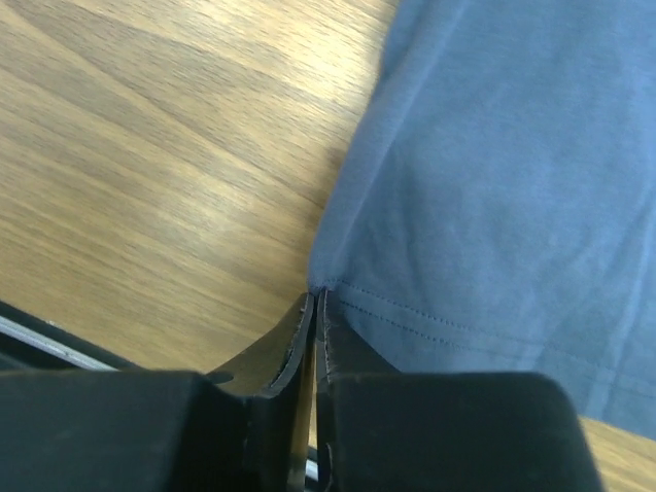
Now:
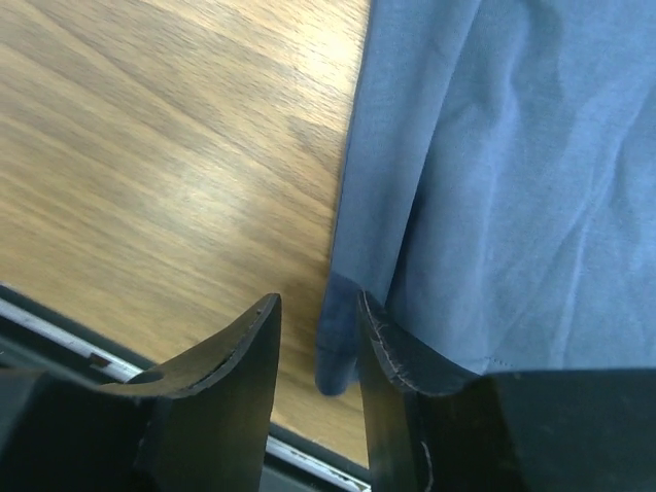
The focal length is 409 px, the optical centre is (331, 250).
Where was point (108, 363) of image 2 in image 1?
hidden
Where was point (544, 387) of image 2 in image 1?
on the gripper
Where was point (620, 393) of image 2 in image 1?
on the gripper
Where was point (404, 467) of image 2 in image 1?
on the gripper
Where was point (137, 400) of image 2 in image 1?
on the gripper
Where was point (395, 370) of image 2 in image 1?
on the gripper
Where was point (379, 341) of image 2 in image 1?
on the gripper
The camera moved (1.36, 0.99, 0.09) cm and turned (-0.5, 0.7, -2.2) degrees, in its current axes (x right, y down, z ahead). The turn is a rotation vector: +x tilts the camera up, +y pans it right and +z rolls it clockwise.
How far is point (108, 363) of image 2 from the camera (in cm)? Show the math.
Match in image 1: hidden, so can't triangulate
Depth by eye ≈ 17.1 cm
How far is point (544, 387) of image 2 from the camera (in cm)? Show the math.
Match in image 1: it moves with the camera, so can't triangulate
Depth by eye ≈ 3.3 cm
